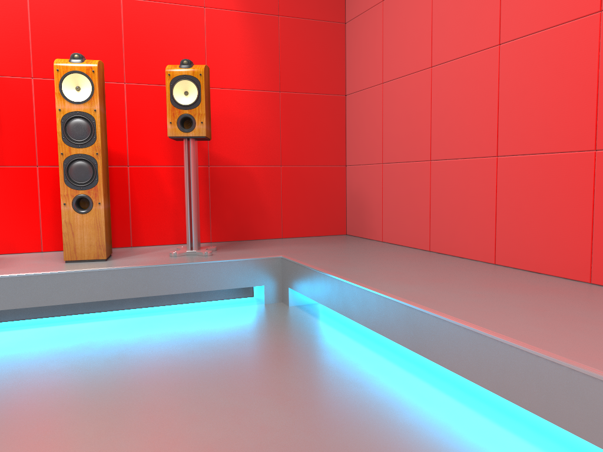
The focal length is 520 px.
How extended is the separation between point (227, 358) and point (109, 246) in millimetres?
1217

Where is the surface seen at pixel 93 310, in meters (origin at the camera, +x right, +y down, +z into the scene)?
(-1.05, 0.43, 2.63)

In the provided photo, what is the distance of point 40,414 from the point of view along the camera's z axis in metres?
1.49

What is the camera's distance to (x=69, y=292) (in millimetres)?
2398

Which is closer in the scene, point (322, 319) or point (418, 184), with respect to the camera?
point (322, 319)

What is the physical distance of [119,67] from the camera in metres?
3.14

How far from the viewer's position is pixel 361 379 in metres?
1.72

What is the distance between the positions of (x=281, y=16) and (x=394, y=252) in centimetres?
179

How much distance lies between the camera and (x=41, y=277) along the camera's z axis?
235 cm

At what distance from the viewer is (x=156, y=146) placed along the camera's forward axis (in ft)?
10.7

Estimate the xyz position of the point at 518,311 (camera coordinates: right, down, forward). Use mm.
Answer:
(661, 259, 1590)

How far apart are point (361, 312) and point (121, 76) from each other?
2143 mm

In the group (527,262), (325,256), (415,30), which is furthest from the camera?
(415,30)

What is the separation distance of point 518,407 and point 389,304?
20.0 inches

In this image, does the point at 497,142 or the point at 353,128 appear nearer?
the point at 497,142

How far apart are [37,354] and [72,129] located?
44.8 inches

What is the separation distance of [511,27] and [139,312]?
2.20 m

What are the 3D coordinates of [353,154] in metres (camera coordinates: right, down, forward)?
(0.37, -0.50, 3.66)

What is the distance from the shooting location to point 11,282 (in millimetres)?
2303

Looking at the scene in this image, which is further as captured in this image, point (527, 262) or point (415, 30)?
point (415, 30)

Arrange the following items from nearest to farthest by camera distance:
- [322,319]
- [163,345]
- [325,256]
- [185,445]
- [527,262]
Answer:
[185,445], [163,345], [527,262], [322,319], [325,256]

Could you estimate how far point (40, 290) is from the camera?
2352mm

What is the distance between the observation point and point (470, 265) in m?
2.43
